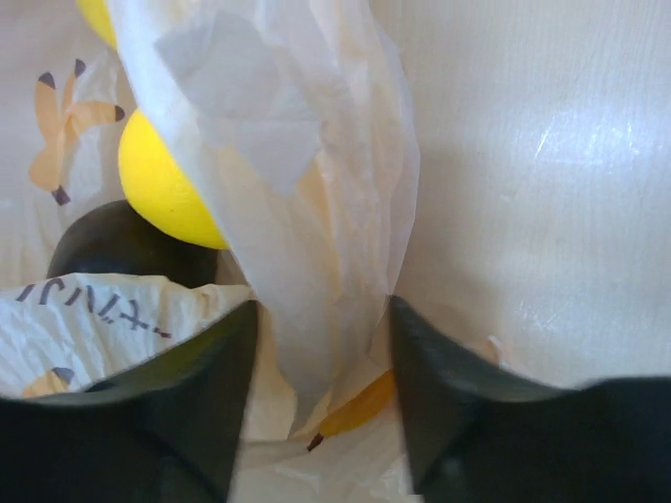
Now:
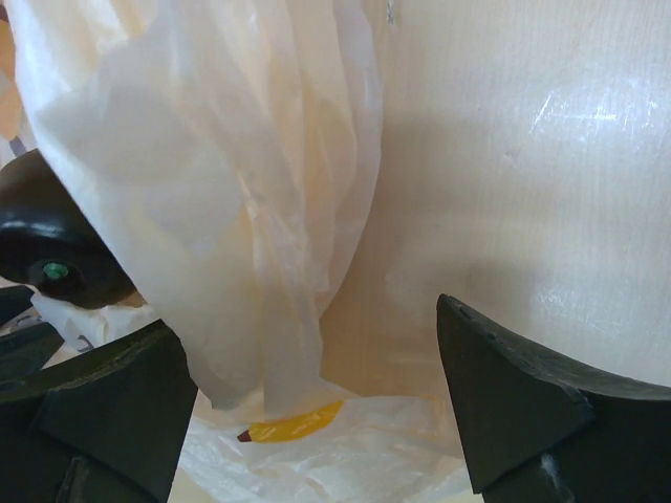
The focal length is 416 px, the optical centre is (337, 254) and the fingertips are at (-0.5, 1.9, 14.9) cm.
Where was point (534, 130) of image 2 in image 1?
[528, 173]
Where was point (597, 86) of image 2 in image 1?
[584, 134]
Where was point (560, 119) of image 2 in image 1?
[552, 164]
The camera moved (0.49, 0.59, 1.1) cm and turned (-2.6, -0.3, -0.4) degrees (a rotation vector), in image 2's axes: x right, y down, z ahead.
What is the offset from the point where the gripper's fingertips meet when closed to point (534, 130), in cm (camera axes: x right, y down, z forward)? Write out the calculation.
Match in image 1: (528, 173)
Lens distortion: small
Without the rotation = (528, 173) rotated by (2.6, 0.3, 0.4) degrees = (533, 154)
Disparity in y = 154 - 130 = 24 px
Pixels from centre = 154 - 254 = -100 px
Depth = (focal length * move down - pixels from centre * move ahead) / disparity = (416 * 0.59 - (-100) * 1.1) / 24 = (245.44 - (-110)) / 24 = 355.44 / 24 = 14.8 cm
Right of the camera = (x - centre x) * depth / focal length = (534 - 337) * 14.8 / 416 = 7.0 cm
Down from the camera = (y - centre y) * depth / focal length = (130 - 254) * 14.8 / 416 = -4.4 cm
From the fingertips = (right, down, depth) - fingertips = (7.0, -4.4, 14.8) - (-0.5, 1.9, 14.9) = (7.5, -6.3, -0.1) cm
Is that point where the fingertips would close? no
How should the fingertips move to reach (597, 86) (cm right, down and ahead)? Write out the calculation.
Match in image 1: (584, 134)
Lens distortion: small
Without the rotation = (584, 134) rotated by (2.6, 0.3, 0.4) degrees = (591, 115)
Disparity in y = 115 - 86 = 29 px
Pixels from centre = 115 - 254 = -139 px
Depth = (focal length * move down - pixels from centre * move ahead) / disparity = (416 * 0.59 - (-139) * 1.1) / 29 = (245.44 - (-152.9)) / 29 = 398.34 / 29 = 13.7 cm
Right of the camera ~ 8.7 cm
Down from the camera ~ -5.6 cm
From the fingertips = (right, down, depth) - fingertips = (8.7, -5.6, 13.7) - (-0.5, 1.9, 14.9) = (9.2, -7.5, -1.2) cm
Is that point where the fingertips would close? no
